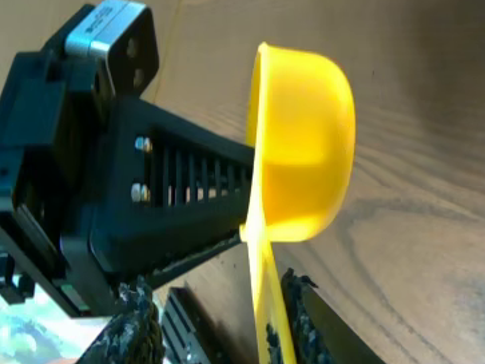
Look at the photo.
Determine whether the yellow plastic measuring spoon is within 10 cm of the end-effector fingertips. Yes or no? Yes
